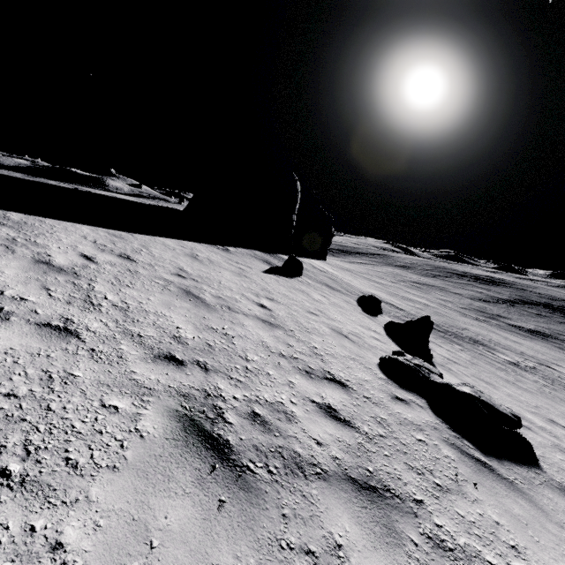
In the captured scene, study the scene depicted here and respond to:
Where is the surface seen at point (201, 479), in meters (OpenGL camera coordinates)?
(-0.66, -1.62, -2.32)

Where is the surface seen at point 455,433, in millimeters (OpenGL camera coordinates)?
(3010, -2627, -4902)

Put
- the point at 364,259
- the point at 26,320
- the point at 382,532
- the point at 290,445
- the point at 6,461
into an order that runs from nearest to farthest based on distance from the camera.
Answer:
the point at 6,461
the point at 382,532
the point at 290,445
the point at 26,320
the point at 364,259

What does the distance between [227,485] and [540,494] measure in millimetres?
4783

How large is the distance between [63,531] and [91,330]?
2.50 m

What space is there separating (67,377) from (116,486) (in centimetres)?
133

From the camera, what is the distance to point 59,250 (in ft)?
19.6

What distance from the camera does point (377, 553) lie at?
230 cm

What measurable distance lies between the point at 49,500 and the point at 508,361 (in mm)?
20494

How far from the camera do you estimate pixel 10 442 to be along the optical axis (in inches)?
80.1

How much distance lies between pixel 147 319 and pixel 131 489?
291 cm

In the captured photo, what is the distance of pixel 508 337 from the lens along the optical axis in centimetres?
2302

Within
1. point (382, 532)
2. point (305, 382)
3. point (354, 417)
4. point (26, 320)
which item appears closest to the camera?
point (382, 532)

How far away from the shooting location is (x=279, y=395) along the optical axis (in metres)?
3.95

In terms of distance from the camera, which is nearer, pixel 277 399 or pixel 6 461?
pixel 6 461

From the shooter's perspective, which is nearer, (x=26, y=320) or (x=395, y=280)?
(x=26, y=320)

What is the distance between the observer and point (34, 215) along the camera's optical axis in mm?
7523

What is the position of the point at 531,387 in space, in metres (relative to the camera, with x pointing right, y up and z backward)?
(10.54, -4.48, -11.98)

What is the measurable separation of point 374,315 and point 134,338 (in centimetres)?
1202

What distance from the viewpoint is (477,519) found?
3107 mm

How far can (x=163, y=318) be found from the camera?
4.84 meters

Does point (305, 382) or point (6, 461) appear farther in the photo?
point (305, 382)

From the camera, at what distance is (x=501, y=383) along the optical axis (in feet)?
34.7
